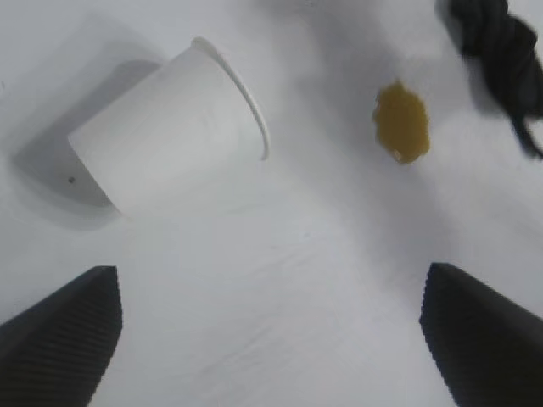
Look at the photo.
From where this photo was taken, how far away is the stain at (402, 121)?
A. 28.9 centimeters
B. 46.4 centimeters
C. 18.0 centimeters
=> A.
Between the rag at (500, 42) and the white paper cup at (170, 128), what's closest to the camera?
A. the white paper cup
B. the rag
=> A.
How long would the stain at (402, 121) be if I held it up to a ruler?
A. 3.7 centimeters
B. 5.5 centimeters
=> B.
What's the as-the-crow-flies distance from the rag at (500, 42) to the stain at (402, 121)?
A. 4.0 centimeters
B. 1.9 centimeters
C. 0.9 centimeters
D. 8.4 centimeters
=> D.
